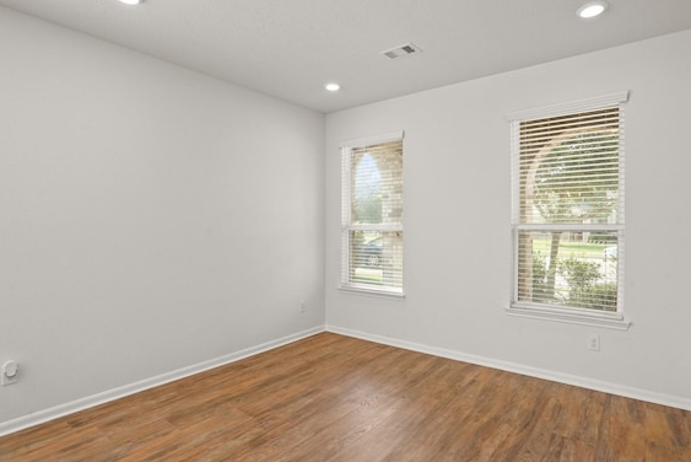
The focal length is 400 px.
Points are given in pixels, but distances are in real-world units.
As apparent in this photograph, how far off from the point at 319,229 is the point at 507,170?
2290 millimetres

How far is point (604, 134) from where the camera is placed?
123 inches

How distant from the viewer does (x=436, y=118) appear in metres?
4.00

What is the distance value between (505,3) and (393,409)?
279 centimetres

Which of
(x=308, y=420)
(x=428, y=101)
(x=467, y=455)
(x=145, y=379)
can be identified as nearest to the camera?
(x=467, y=455)

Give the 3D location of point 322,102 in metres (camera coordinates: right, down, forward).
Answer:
(-0.26, -1.45, 4.49)

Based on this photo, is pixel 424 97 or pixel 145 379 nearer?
pixel 145 379

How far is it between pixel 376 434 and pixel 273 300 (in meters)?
2.13

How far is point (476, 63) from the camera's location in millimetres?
3375

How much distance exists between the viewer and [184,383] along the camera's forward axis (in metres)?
3.32

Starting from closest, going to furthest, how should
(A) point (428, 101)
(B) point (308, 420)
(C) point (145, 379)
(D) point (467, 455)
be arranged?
(D) point (467, 455)
(B) point (308, 420)
(C) point (145, 379)
(A) point (428, 101)

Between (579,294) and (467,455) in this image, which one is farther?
(579,294)

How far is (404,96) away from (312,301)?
2.58 meters

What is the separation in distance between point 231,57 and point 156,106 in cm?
74

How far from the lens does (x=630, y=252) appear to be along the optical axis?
300 cm

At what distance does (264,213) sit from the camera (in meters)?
4.22

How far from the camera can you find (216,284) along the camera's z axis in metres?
3.76

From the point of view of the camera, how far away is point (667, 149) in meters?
2.86

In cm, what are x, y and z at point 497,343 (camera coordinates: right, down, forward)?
(140, 104, 363)

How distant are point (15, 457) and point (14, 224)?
138 cm

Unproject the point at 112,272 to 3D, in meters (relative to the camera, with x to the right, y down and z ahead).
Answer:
(-1.76, 0.31, 3.02)

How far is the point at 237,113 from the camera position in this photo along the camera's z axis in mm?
3926

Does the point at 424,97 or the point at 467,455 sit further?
the point at 424,97
